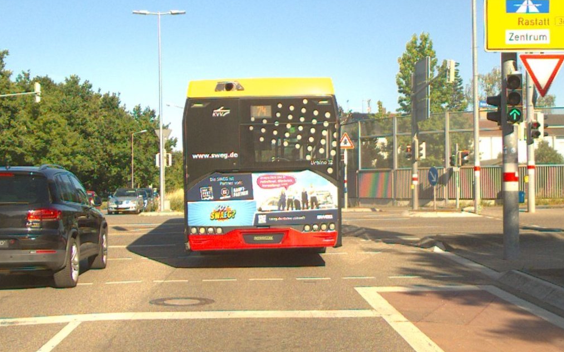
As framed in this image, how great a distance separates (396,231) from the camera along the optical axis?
22.5 meters

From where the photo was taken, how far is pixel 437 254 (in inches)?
659

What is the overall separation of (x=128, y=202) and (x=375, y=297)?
40.9 m

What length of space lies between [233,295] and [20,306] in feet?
8.56

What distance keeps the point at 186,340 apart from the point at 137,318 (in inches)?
49.6

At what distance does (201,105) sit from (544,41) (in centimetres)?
614

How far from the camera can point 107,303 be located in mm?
10845

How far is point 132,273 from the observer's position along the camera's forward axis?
1423cm

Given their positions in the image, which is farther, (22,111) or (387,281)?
(22,111)

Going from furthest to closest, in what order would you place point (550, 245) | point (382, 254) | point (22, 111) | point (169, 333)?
1. point (22, 111)
2. point (550, 245)
3. point (382, 254)
4. point (169, 333)

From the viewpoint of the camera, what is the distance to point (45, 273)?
12105 mm

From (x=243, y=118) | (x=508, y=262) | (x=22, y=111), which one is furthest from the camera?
(x=22, y=111)

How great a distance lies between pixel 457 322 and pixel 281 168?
531 cm

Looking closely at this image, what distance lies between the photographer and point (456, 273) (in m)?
13.7

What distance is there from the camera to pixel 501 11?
1556cm

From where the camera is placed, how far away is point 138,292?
11720 mm

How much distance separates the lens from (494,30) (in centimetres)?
1557

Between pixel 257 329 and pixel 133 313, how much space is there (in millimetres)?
1683

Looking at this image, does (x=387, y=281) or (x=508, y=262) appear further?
(x=508, y=262)

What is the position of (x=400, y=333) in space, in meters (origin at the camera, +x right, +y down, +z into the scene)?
(1.14, 1.45, 8.71)

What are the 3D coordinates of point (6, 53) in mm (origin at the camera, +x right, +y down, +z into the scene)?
(-21447, -9115, 70087)

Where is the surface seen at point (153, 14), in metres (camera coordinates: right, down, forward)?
(-5.83, -6.99, 40.73)

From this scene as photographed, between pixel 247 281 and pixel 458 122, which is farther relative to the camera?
pixel 458 122
